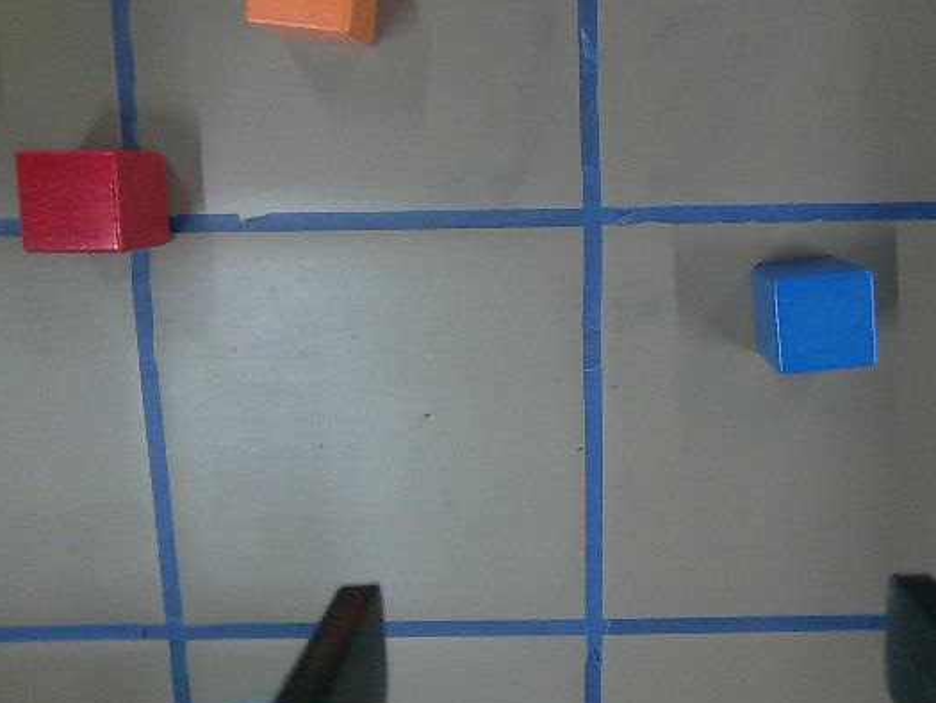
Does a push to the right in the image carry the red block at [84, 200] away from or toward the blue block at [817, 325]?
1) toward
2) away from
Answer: 1)
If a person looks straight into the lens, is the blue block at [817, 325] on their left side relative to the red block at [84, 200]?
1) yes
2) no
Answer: 1)
